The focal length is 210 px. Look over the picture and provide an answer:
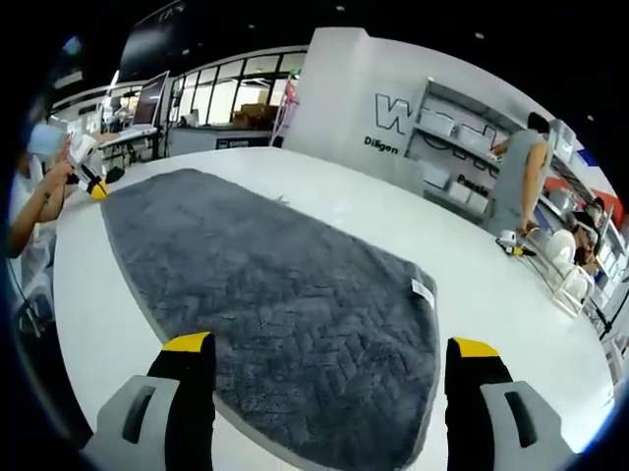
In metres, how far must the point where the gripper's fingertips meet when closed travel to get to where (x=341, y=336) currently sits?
0.072

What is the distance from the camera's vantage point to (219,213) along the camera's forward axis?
1.082 feet

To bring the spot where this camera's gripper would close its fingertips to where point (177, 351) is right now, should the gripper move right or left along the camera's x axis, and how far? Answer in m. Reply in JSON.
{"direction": "left", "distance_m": 0.085}

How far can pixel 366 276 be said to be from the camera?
0.284 metres

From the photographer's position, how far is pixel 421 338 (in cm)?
20.5

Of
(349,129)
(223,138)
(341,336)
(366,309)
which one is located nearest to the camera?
(341,336)

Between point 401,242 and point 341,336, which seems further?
point 401,242

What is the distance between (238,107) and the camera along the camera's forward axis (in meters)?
3.490

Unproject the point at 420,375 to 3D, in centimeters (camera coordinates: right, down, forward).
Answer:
(9.3, 12.9, 16.2)

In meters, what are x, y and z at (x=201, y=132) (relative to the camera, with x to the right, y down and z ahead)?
(-1.468, -1.335, 1.887)

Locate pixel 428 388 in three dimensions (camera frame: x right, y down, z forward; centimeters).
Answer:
(10.0, 14.0, 15.0)

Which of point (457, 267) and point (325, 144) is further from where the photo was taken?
point (325, 144)

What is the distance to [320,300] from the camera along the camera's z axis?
225mm

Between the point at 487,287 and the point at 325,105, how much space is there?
2.821 metres

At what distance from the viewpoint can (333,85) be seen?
2.178 m

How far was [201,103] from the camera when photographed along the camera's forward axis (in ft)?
12.161

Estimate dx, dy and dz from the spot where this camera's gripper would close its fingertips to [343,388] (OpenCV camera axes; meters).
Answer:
(0.003, 0.064, 0.016)

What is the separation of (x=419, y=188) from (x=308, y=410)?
166.8 cm

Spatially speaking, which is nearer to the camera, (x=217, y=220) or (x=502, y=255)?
(x=217, y=220)

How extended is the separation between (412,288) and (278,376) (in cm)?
20.4

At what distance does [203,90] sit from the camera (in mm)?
3538

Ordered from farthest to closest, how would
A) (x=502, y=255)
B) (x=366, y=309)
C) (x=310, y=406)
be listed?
(x=502, y=255)
(x=366, y=309)
(x=310, y=406)

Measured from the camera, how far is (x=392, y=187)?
0.930m

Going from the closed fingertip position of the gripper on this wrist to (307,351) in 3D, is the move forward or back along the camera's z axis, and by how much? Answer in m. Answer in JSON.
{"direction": "forward", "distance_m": 0.040}

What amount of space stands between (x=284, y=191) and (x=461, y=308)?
1.535 ft

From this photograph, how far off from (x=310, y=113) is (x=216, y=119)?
2950mm

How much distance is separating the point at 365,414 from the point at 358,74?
3068 millimetres
